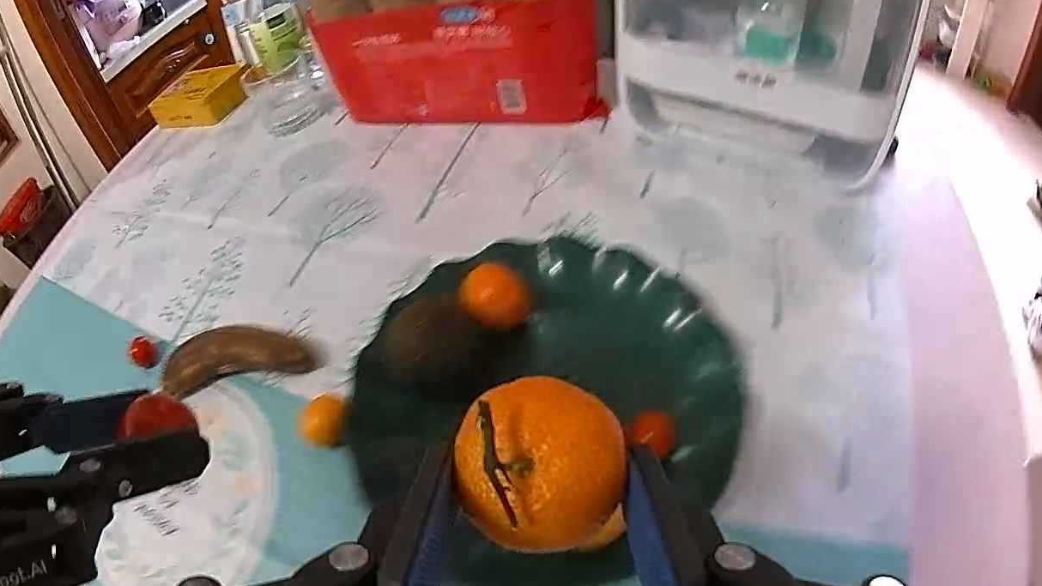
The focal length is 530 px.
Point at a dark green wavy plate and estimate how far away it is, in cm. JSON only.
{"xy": [615, 328], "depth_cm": 34.2}
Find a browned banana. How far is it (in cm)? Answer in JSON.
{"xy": [225, 351], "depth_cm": 33.8}
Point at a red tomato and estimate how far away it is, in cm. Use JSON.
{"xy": [153, 413], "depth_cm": 14.8}
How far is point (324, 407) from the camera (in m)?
0.307
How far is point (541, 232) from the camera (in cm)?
41.4
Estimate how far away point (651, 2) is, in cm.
35.7
